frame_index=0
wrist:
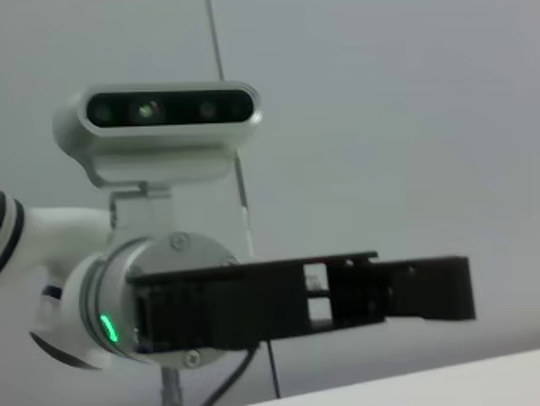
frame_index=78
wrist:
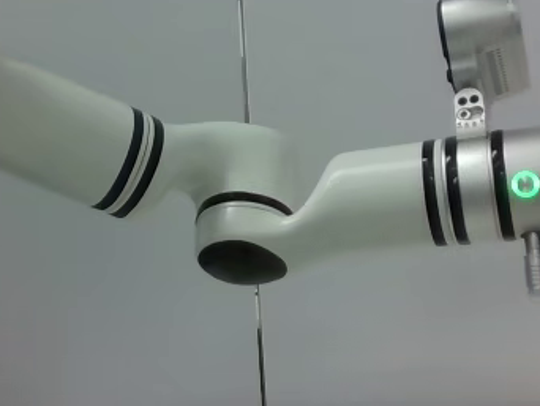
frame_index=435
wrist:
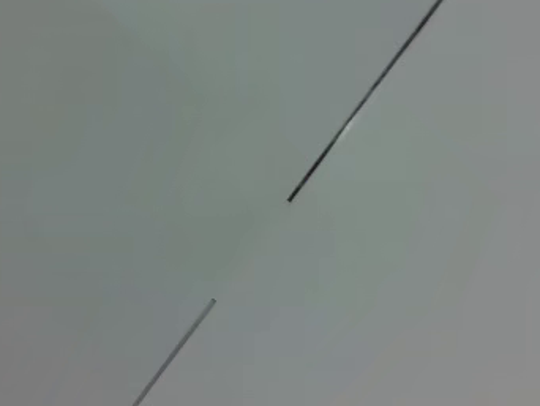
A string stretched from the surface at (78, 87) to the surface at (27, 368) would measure 25.0 centimeters.
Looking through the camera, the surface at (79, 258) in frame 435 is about 83.0 centimeters away.
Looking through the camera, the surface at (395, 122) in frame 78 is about 87.5 centimeters away.
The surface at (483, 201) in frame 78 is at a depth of 49.5 centimeters.
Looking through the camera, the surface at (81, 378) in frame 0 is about 86.4 centimeters away.
